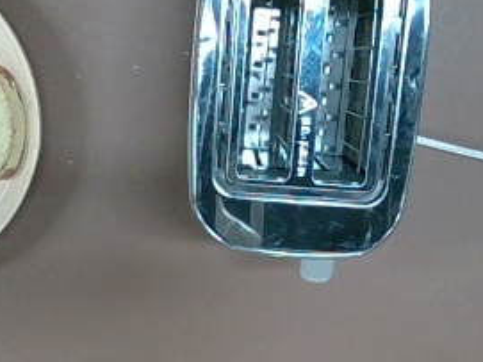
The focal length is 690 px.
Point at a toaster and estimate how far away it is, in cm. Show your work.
Pixel: (314, 68)
Opposite edges: (193, 59), (422, 81)
Size in the image = sqrt((422 - 193)**2 + (81 - 59)**2) = 230 px
Real size ~ 15.5 cm
Depth = focal length * real size / size in the image = 690 * 15.5 / 230 = 46.5 cm
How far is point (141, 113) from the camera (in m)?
0.648
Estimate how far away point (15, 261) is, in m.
0.676
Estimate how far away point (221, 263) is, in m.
0.672
